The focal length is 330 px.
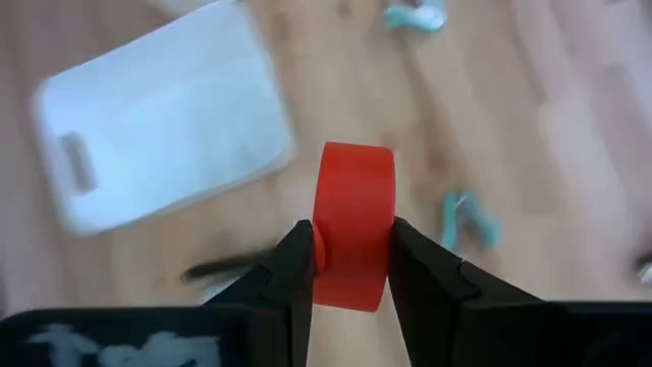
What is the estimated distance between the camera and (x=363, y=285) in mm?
116

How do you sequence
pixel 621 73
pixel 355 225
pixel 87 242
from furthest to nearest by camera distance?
pixel 87 242 > pixel 621 73 > pixel 355 225

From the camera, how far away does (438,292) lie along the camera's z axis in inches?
2.62

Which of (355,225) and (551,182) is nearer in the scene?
(355,225)

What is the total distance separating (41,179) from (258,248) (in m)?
0.262

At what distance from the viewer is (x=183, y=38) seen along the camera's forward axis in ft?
1.009

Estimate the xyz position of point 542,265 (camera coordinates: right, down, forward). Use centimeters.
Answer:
(20.0, 7.7, 30.1)

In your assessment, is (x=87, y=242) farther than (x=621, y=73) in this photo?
Yes

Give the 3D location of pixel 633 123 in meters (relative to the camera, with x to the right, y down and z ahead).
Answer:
(0.277, -0.052, 0.295)

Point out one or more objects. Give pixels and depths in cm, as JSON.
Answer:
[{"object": "red tape roll", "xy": [355, 220], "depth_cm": 11.1}]

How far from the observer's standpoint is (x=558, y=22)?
30.7 cm

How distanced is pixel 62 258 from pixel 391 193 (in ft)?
1.312

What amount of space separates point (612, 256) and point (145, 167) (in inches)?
17.94

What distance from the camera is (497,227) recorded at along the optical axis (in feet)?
1.014

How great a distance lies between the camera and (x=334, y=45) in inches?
13.19

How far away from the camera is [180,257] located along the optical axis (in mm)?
339

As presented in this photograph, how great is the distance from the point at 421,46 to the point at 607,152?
0.640ft

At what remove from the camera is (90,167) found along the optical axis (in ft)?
1.051
